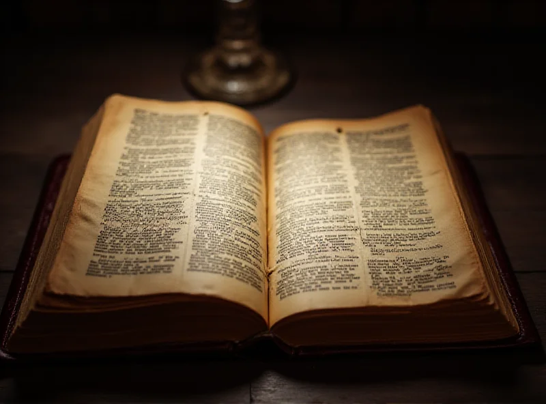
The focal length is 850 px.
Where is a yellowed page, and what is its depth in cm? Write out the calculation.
Pixel: (170, 206)
Endpoints: (72, 294), (258, 124)
Span in the image = sqrt((258 - 72)^2 + (294 - 124)^2) = 252 px
Physical span ≈ 17.2 cm
Depth = focal length * physical span / span in the image = 850 * 17.2 / 252 = 58.0 cm
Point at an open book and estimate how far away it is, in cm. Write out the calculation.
Pixel: (261, 234)
Endpoints: (48, 234), (486, 242)
Span in the image = sqrt((486 - 48)^2 + (242 - 234)^2) = 438 px
Physical span ≈ 29.2 cm
Depth = focal length * physical span / span in the image = 850 * 29.2 / 438 = 56.7 cm
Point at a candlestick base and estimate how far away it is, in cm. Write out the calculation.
Pixel: (237, 78)
Endpoints: (183, 78), (292, 78)
Span in the image = 292 - 183 = 109 px
Physical span ≈ 10.1 cm
Depth = focal length * physical span / span in the image = 850 * 10.1 / 109 = 78.8 cm
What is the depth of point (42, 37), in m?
0.854
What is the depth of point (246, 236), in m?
0.569
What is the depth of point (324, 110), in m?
0.761
